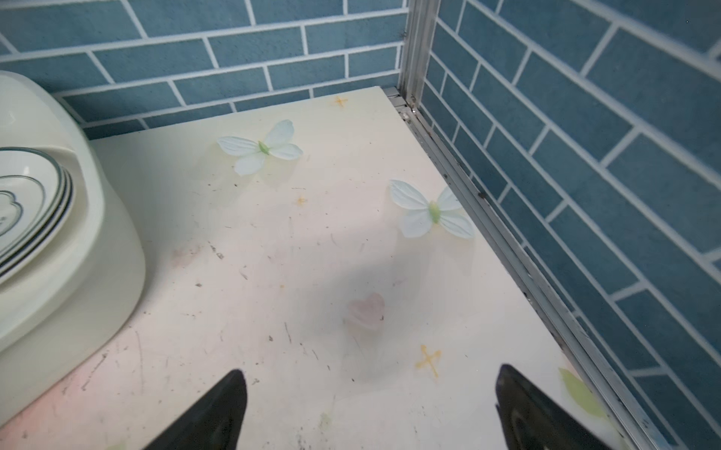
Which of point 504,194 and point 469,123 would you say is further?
point 469,123

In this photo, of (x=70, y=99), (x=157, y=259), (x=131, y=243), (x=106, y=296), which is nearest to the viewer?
(x=106, y=296)

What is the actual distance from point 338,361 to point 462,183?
0.901ft

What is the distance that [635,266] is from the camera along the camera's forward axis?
22.6 centimetres

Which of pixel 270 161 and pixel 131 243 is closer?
pixel 131 243

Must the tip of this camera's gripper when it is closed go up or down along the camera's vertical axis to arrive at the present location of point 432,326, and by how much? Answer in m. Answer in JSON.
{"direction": "down", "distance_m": 0.030}

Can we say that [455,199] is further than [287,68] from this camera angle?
No

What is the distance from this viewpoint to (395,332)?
233mm

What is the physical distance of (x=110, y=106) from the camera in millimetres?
335

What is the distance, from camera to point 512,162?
31.9cm

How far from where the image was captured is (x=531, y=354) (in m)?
0.229

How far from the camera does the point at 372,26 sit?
1.274 feet

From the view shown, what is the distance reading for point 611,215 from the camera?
233 millimetres

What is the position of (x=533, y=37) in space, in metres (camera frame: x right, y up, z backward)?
(0.170, 0.189, -0.258)

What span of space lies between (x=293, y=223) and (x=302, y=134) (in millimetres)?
147

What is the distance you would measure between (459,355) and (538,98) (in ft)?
0.852

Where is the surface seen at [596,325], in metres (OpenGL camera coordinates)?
(0.246, -0.091, -0.270)

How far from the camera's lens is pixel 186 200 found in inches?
11.41

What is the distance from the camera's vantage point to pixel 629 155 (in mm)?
210

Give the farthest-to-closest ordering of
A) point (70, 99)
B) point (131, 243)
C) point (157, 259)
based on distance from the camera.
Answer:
point (70, 99) > point (157, 259) > point (131, 243)

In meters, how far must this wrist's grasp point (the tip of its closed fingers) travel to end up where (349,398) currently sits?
0.134

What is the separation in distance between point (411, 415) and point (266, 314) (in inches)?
5.82

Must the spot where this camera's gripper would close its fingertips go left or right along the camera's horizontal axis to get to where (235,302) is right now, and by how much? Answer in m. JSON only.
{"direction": "left", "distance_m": 0.121}

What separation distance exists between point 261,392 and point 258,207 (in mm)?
177

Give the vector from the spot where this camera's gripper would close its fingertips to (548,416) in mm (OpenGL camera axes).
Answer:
(51, 4, 25)

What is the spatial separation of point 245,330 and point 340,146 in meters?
0.246

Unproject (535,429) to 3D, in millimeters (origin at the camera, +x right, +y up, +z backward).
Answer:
(47, -50, -70)
